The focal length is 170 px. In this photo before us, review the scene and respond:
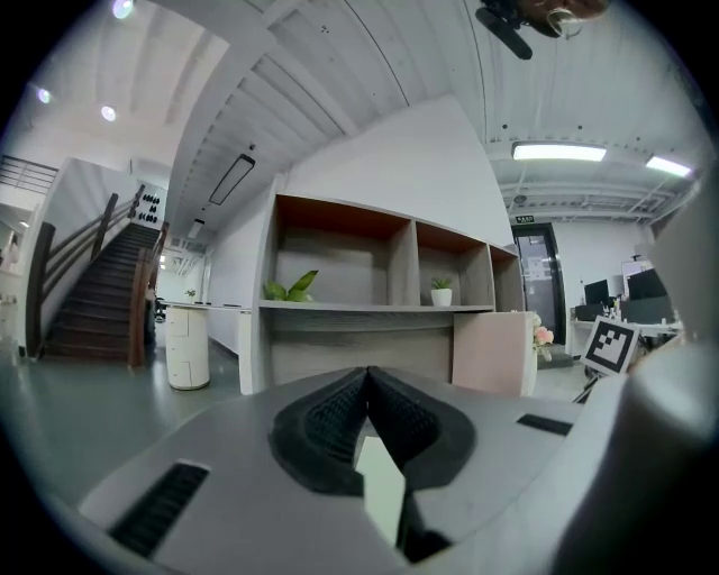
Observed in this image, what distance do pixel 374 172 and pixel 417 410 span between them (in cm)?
145.0

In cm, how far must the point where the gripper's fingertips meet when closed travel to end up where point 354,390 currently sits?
2.4

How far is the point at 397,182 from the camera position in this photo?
1055mm

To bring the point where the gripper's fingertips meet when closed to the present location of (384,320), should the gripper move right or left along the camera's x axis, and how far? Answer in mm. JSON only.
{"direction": "right", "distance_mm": 52}

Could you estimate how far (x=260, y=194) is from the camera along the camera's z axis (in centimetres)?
223.3

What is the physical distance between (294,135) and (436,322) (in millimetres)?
2252

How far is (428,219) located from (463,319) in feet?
2.144

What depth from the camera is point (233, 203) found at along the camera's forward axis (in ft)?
7.889

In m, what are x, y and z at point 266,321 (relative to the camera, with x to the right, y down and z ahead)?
(-0.189, 0.071, 0.306)

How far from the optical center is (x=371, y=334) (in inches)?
17.39

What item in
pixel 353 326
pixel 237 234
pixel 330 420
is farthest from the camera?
pixel 237 234

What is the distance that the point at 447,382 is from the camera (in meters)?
0.510

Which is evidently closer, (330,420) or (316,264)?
(330,420)

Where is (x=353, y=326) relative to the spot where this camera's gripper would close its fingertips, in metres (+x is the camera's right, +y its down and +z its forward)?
(-0.031, 0.049, 0.312)

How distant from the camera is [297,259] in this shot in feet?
1.349

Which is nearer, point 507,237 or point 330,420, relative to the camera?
point 330,420

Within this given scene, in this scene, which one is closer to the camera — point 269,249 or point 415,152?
point 269,249

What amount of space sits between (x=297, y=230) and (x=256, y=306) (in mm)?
246

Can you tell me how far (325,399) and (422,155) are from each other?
1403mm

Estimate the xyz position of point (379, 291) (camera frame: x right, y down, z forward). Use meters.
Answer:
(0.047, 0.016, 0.476)

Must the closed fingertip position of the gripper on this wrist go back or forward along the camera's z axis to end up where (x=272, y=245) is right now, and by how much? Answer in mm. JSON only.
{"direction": "forward", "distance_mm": 210}

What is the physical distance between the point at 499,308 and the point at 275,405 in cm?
86.5

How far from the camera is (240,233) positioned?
7.683 feet

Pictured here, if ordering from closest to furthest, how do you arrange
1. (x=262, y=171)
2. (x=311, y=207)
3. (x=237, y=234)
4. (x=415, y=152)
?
(x=311, y=207) < (x=415, y=152) < (x=262, y=171) < (x=237, y=234)

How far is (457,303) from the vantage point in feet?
1.870

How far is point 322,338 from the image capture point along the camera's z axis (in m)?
0.399

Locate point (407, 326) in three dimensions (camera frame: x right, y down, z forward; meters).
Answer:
(0.129, 0.117, 0.474)
